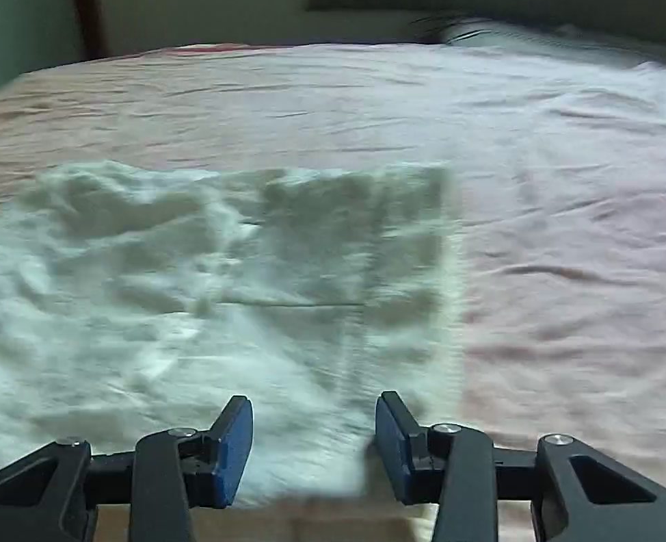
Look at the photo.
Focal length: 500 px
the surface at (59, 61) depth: 139.8 cm
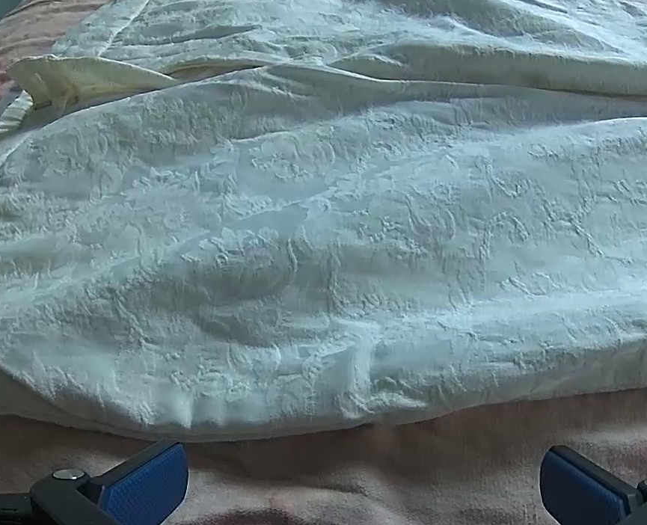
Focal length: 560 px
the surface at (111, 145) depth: 27.7 cm
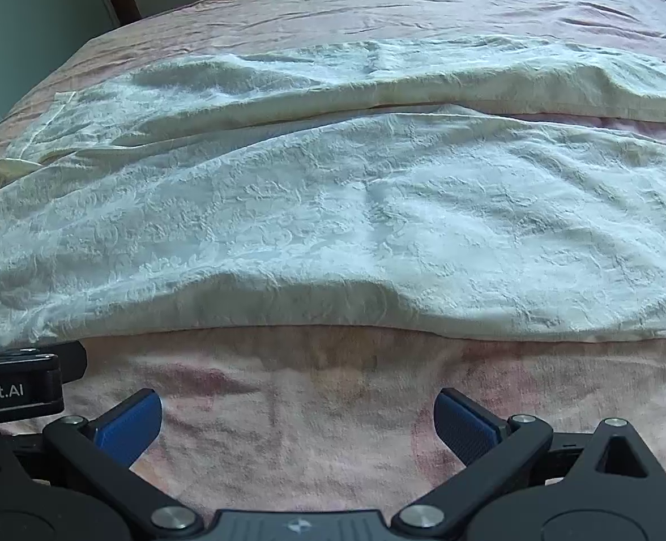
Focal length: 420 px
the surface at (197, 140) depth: 32.5 cm
